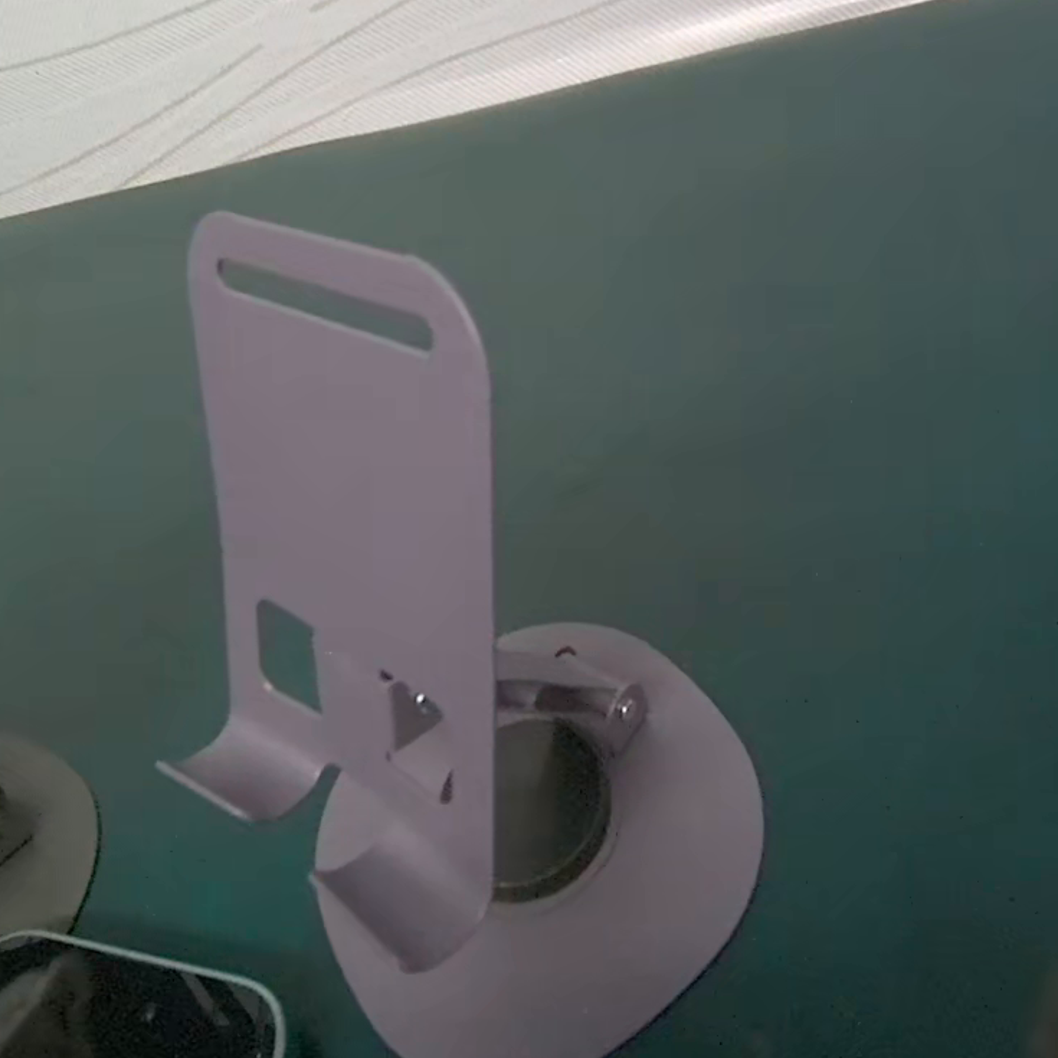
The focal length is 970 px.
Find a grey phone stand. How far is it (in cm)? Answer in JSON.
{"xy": [534, 875], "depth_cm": 18.0}
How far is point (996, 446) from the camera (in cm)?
23.8
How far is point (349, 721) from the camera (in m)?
0.148
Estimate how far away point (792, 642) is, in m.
0.210
